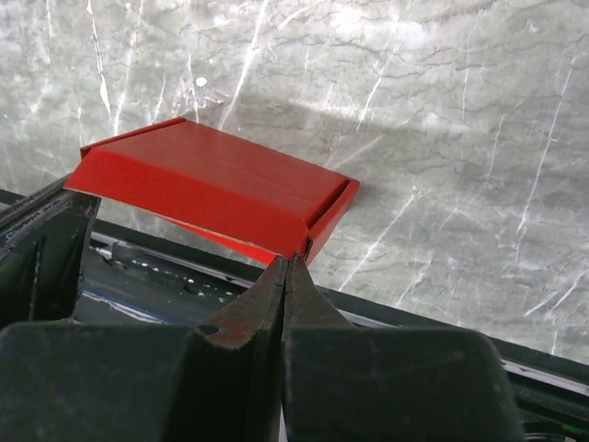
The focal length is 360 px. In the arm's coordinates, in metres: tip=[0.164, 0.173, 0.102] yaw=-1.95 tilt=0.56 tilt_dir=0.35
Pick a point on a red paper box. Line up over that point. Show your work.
Red paper box: pixel (264, 203)
Spot straight below the gripper: (313, 233)
Offset right in the picture: about -0.024 m
Offset up in the picture: about 0.013 m
Picture right, in the arm's axes = (cos(yaw), sin(yaw)) = (cos(-1.95), sin(-1.95)) = (-0.370, -0.929)
Picture up, in the arm's axes = (-sin(yaw), cos(yaw)) = (0.929, -0.370)
Move = offset right * picture right + offset up * picture up = -0.024 * (-0.370, -0.929) + 0.013 * (0.929, -0.370) = (0.021, 0.017) m
New position = tip + move = (0.164, 0.173) + (0.021, 0.017) = (0.185, 0.190) m
Length of the move = sqrt(0.021^2 + 0.017^2) = 0.027 m
Already lined up (within 0.02 m)? 0.027 >= 0.02, so no
